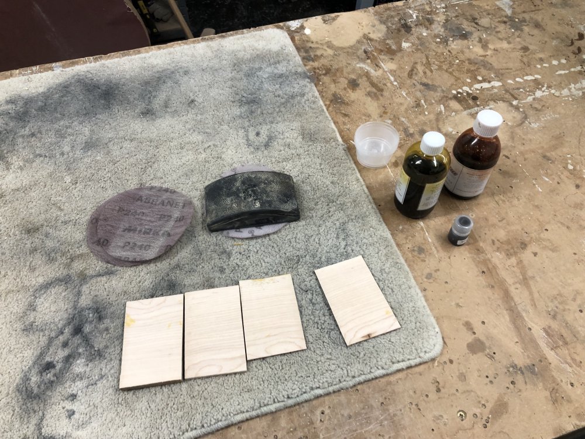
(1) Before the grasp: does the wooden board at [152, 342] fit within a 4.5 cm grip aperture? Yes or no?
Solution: No.
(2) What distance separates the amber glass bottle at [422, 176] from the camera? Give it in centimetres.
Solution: 58.6
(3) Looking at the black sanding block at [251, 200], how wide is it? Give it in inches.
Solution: 2.8
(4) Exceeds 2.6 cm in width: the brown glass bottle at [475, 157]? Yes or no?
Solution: Yes.
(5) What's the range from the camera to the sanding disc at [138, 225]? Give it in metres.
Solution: 0.658
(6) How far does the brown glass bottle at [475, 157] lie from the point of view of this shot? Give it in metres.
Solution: 0.609
